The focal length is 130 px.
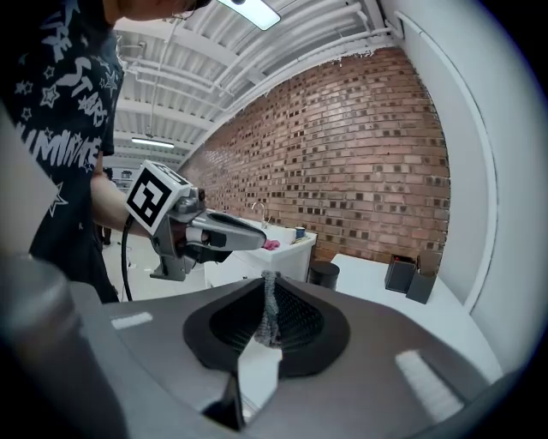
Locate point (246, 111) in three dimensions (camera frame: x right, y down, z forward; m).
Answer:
(-0.365, -1.432, 1.472)

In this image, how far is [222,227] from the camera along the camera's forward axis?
0.143m

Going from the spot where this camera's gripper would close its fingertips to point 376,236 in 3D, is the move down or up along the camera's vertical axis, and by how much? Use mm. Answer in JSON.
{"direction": "down", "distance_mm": 63}

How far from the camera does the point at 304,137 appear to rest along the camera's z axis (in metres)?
0.940

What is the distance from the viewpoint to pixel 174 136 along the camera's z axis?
285.8 centimetres

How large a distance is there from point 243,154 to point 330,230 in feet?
4.280

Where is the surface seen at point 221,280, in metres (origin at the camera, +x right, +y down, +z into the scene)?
(-0.425, 0.528, 0.963)

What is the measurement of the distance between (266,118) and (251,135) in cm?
27.2

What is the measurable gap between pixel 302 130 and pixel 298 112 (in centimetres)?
20.9

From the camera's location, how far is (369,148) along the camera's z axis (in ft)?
2.103

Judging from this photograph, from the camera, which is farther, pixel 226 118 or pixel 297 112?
pixel 226 118

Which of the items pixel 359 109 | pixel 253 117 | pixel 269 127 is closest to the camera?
pixel 359 109

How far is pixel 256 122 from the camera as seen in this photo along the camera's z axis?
1323mm

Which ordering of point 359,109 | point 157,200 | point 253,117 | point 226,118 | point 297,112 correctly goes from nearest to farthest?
point 157,200, point 359,109, point 297,112, point 253,117, point 226,118

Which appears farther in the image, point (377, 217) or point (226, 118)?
point (226, 118)

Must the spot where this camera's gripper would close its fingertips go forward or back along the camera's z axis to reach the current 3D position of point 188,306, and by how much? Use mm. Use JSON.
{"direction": "back", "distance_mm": 55}

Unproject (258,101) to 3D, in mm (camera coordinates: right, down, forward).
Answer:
(-185, -1445, 1308)

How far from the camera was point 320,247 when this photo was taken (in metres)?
0.894

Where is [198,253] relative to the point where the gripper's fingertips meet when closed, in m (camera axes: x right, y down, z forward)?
(-0.098, -0.001, 0.058)

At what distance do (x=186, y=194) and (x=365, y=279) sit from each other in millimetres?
622

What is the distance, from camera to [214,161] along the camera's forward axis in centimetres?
209.7

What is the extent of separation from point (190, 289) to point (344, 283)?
1414 mm

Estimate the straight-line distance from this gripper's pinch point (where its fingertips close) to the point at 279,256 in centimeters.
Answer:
51.9

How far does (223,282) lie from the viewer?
0.945 m

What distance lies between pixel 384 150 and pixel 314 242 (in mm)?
752

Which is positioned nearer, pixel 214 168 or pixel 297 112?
pixel 297 112

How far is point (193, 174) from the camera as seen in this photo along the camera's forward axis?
302.8 centimetres
